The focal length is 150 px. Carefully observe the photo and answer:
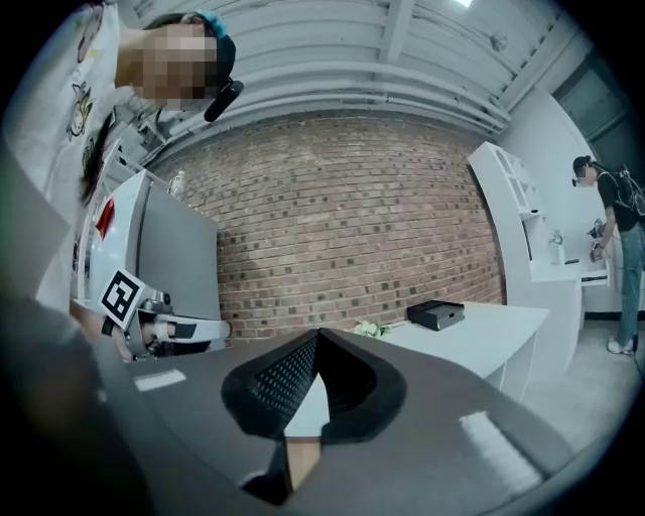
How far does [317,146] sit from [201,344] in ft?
4.20

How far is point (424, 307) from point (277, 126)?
5.701 ft

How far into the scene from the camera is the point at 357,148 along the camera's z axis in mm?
992

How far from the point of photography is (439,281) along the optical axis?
2.774ft

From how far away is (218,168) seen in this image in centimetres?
100.6

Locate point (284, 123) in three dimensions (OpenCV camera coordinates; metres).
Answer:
(-0.316, -1.164, 1.055)

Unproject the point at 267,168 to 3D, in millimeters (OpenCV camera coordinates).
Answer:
(-388, -641, 982)

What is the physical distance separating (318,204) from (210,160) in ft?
3.58

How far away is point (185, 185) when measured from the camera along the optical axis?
100.2cm

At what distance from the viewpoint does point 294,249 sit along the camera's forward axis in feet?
2.93

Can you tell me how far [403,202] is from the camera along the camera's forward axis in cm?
92.3

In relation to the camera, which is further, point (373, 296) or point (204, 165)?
point (204, 165)

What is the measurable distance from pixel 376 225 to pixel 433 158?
88.3 centimetres

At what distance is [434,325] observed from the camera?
583 mm

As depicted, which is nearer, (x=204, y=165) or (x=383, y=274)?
(x=383, y=274)

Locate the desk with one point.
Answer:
(475, 328)

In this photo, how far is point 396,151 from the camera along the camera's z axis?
3.235ft

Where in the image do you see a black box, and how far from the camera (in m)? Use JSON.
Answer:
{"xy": [435, 314], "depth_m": 0.585}
